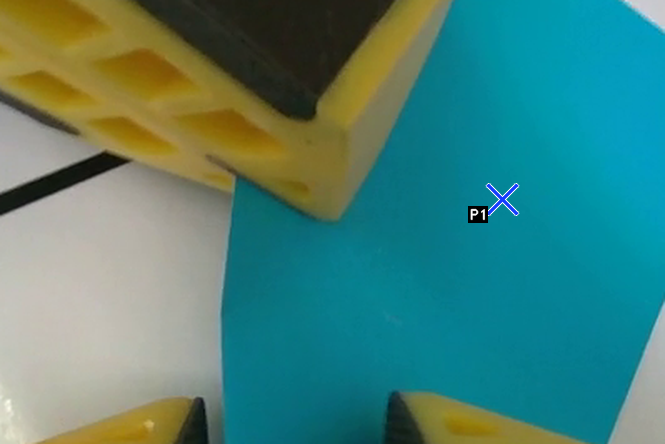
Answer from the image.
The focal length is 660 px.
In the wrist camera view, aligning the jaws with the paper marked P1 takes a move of 4.1 centimetres to the right and 1.3 centimetres up.
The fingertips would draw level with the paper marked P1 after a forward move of 4.8 centimetres.
